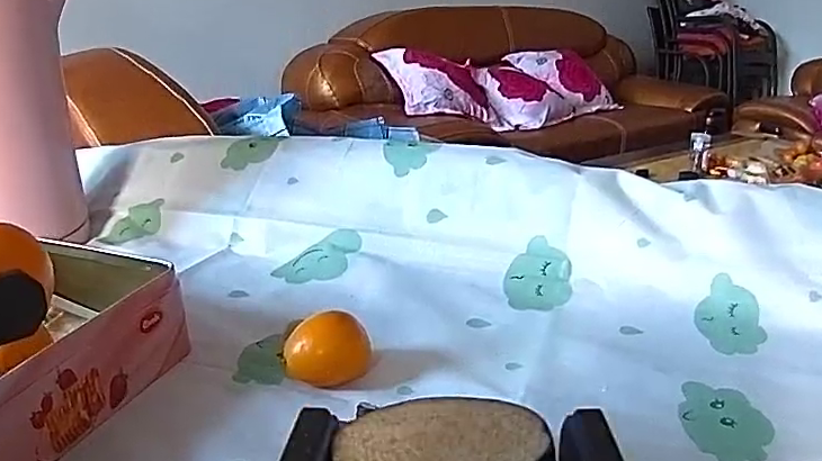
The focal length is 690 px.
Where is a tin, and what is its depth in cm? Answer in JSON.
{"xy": [33, 432], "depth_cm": 24.2}
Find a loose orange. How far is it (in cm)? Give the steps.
Pixel: (328, 347)
Endpoints: (282, 366), (370, 336)
Size in pixels = sqrt((370 - 282)^2 + (366 - 336)^2) = 93 px
True size: about 4.4 cm
Depth = focal length * true size / size in pixels = 690 * 4.4 / 93 = 32.6 cm
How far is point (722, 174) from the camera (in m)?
1.884
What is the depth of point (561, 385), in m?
0.321
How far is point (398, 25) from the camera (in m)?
2.934
